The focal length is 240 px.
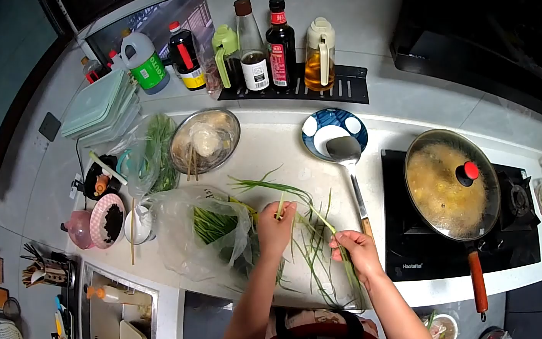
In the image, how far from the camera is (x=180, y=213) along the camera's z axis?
0.65 metres

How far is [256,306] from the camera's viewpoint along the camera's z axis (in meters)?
0.35

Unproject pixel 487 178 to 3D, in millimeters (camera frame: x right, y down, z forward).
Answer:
(601, 10, 455)

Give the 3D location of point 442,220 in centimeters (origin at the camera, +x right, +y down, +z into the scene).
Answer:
(39.9, 11.6, 43.9)

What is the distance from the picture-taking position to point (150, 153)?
0.77 m

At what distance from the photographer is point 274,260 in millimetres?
402

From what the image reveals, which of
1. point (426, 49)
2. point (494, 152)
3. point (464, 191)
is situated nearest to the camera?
point (464, 191)

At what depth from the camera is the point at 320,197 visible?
0.70 metres

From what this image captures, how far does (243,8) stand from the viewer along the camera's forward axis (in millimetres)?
407

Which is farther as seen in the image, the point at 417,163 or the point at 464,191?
the point at 417,163

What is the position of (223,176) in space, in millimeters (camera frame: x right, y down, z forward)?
(-160, 23, 782)

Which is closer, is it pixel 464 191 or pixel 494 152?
pixel 464 191

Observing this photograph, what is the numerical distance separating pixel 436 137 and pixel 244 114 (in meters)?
0.64

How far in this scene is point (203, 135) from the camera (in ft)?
2.61

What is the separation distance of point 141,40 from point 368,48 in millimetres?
708

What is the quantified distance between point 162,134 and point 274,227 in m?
0.59

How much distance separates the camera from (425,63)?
0.51 meters

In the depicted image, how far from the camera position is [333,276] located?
0.59m

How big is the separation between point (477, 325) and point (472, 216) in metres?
1.58

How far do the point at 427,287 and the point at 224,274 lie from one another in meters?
0.59

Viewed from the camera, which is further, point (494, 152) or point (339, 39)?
point (494, 152)

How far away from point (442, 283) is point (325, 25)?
0.78 meters

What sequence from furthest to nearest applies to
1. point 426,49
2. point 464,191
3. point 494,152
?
point 494,152
point 426,49
point 464,191
